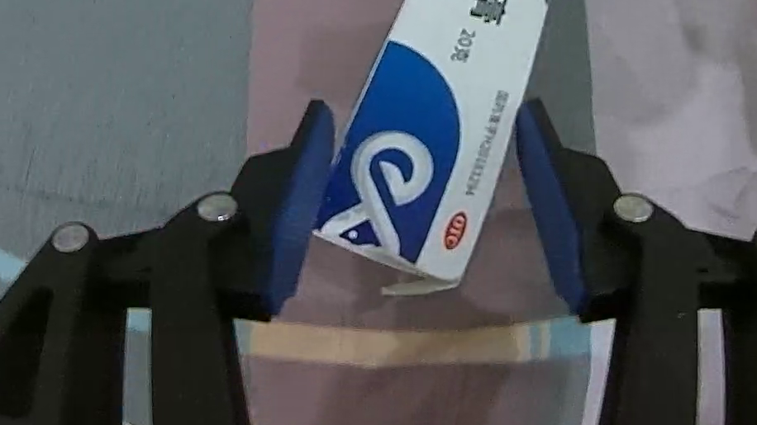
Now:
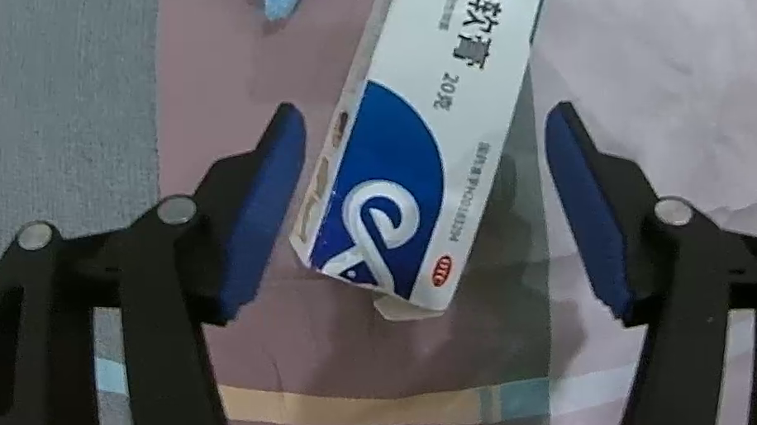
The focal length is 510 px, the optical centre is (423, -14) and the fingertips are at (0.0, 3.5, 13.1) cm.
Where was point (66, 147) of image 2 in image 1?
[149, 86]
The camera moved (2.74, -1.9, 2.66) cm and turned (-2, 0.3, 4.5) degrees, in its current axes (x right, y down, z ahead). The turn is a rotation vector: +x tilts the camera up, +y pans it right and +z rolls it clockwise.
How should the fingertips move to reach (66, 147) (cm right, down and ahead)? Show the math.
Same point in image 1: (149, 86)
Lens distortion: too large to triangulate
Depth ≈ 14.4 cm
Right of the camera ≈ -12.9 cm
Down from the camera ≈ 5.8 cm
Offset = (right, down, depth) - fingertips = (-12.9, 5.8, 14.4) - (0.0, 3.5, 13.1) = (-12.9, 2.3, 1.3) cm
Is that point where the fingertips would close? no
